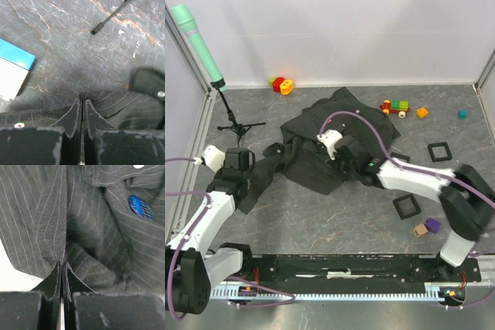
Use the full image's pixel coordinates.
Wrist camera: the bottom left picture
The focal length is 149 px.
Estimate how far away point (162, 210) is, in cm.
20.6
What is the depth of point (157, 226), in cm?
18.1
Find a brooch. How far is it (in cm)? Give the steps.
Pixel: (141, 207)
Edges: (129, 197), (153, 219)
Size in pixels = √((153 - 129)² + (219 - 197)²) = 33 px
Actual size ≈ 4.5 cm
Depth = focal length · actual size / size in pixels = 149 · 4.5 / 33 = 20.3 cm
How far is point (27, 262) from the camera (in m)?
0.213
